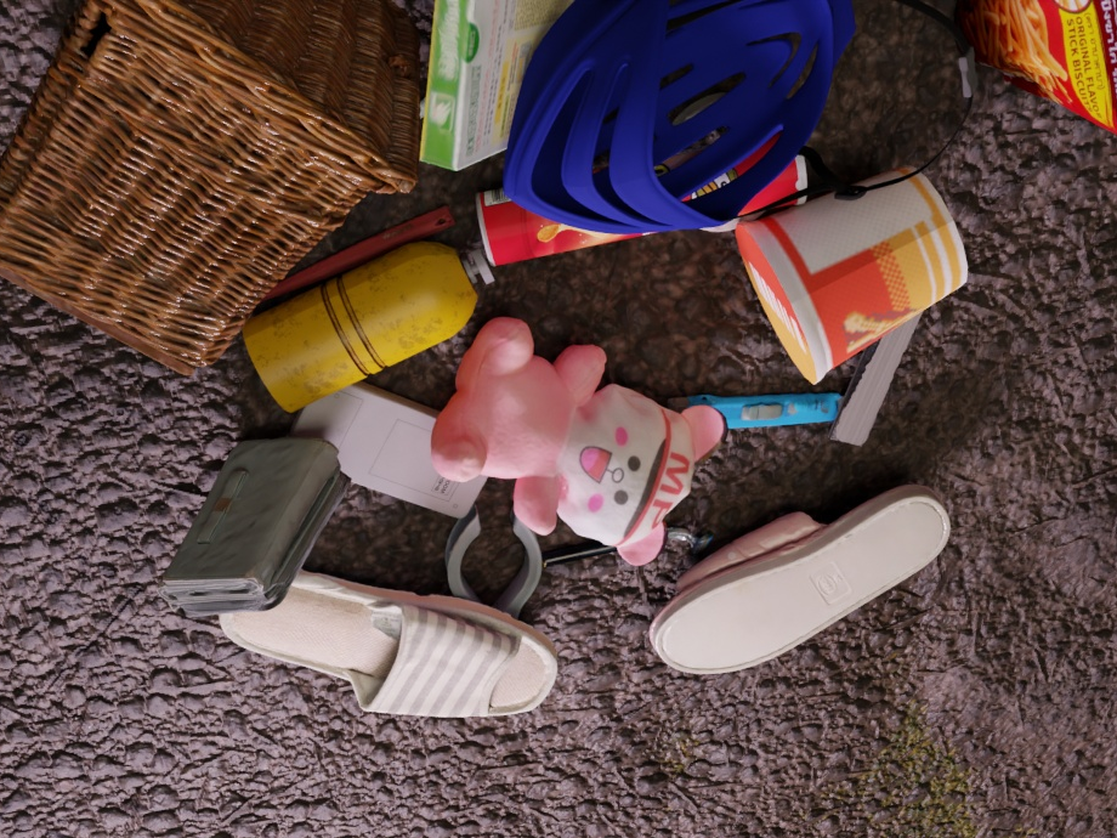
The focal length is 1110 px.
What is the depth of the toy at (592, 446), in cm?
82.6
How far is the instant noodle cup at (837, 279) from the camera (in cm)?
78.0
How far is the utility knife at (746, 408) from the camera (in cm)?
89.5
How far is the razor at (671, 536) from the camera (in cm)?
92.5
